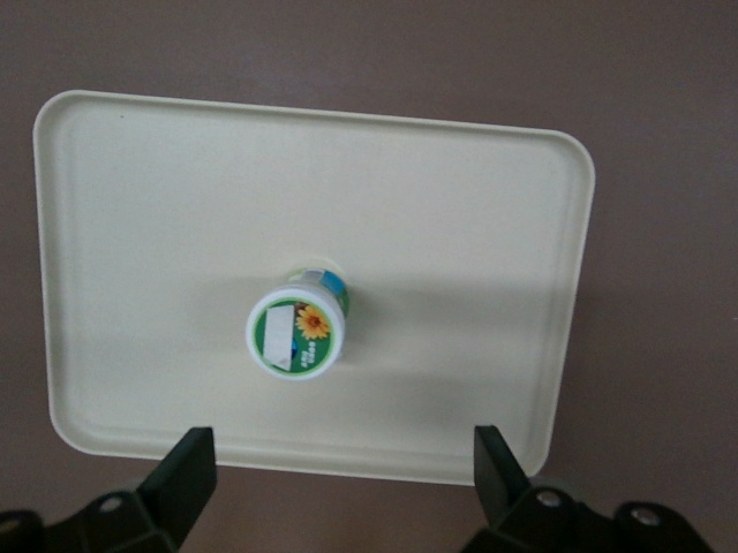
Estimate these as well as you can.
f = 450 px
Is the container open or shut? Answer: The container is shut, with its lid on.
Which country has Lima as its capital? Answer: Peru
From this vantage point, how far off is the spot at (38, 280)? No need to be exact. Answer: 33 centimetres
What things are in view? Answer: A tray, a small tub and two black gripper fingers
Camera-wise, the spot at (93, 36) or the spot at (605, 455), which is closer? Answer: The spot at (93, 36)
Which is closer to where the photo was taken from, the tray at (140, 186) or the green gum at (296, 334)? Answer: The green gum
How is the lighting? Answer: The lighting is dim and soft, with faint shadows.
